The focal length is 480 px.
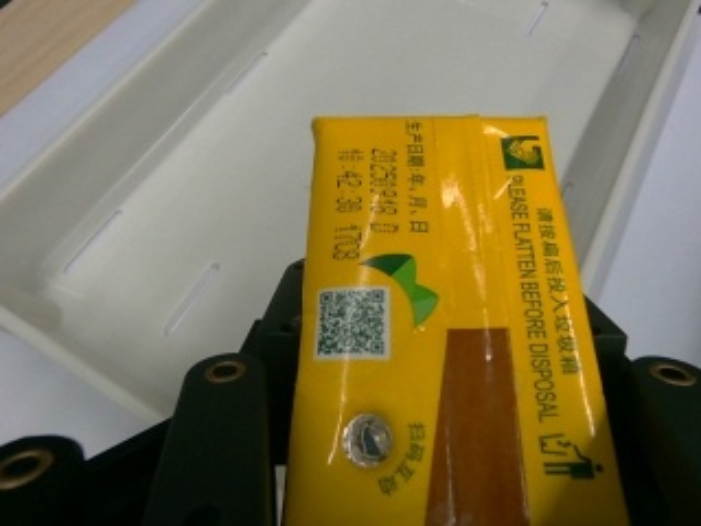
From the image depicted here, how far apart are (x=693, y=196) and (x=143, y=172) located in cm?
26.2

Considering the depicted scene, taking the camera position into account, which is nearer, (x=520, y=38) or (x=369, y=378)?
(x=369, y=378)

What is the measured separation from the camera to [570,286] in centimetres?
7.6

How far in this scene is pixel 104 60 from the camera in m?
0.273

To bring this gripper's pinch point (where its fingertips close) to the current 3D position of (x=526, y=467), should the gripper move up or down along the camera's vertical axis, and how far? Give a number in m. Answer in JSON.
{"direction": "down", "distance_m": 0.021}

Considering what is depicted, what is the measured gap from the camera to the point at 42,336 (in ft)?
0.537

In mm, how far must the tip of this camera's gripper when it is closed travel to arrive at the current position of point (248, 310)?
107

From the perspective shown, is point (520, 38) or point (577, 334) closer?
point (577, 334)

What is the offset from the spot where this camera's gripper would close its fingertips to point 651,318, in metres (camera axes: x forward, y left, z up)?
(0.080, -0.111, -0.016)

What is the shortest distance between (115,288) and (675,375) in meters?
0.205

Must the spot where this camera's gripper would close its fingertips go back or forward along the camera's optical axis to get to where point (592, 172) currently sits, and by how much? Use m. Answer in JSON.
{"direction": "forward", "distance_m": 0.101}

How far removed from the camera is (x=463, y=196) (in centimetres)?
8.1

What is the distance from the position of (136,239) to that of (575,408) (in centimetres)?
20.0

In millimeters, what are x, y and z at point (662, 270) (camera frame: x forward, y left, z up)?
(201, -138, -3)

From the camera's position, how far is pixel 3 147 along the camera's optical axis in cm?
24.8

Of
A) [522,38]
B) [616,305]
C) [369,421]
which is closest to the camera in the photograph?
[369,421]

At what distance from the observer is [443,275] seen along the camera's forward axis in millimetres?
76

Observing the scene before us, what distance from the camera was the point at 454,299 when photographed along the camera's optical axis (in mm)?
75

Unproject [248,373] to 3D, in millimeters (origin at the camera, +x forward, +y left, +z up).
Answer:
(74, 16, -17)

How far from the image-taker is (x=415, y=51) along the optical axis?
25.9 centimetres

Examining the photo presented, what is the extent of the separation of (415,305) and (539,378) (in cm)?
2.2

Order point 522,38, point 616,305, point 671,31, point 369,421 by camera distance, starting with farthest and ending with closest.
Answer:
1. point 522,38
2. point 671,31
3. point 616,305
4. point 369,421

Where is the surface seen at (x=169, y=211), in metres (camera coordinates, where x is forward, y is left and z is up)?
(0.223, 0.083, 0.024)

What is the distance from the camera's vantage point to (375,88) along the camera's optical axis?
0.249m

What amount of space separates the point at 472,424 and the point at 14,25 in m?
0.396

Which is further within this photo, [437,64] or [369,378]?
[437,64]

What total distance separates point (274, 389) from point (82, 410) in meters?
0.144
